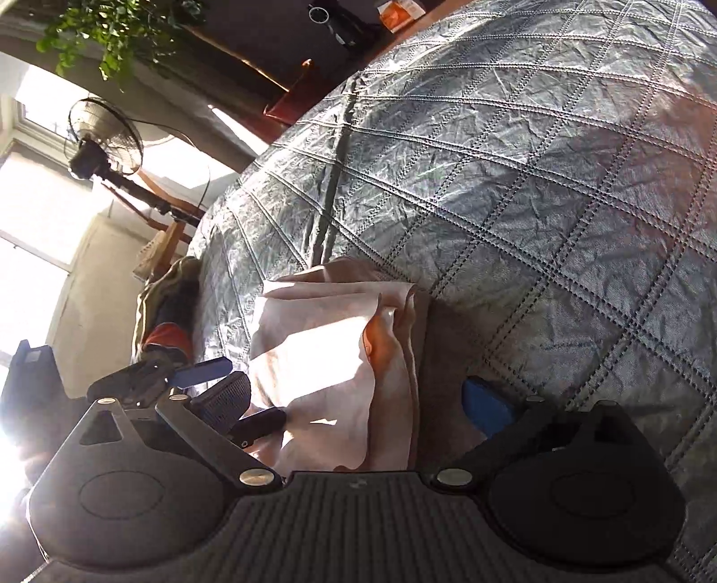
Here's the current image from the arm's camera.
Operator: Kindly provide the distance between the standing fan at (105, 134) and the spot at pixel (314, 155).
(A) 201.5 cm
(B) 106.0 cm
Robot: (B) 106.0 cm
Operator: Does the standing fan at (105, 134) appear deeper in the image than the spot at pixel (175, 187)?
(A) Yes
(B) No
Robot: (B) No
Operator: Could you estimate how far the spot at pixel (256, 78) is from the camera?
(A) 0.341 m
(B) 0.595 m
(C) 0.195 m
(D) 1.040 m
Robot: (D) 1.040 m
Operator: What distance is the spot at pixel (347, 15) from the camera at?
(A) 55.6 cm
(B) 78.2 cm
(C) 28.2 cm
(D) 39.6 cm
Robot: (B) 78.2 cm
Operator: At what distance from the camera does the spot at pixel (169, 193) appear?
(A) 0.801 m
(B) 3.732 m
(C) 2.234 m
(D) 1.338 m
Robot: (D) 1.338 m
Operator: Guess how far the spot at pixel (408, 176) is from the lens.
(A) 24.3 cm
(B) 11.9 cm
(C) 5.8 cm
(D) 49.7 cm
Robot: (A) 24.3 cm
